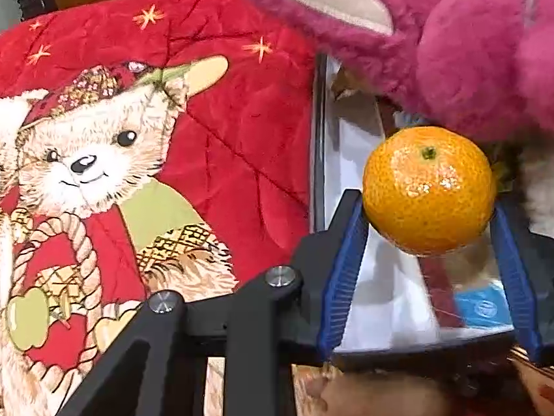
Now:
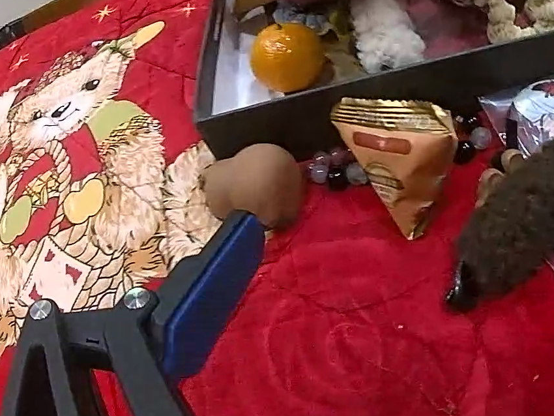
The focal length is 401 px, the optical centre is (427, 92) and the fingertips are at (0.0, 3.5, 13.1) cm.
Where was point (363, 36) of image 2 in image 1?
[541, 219]
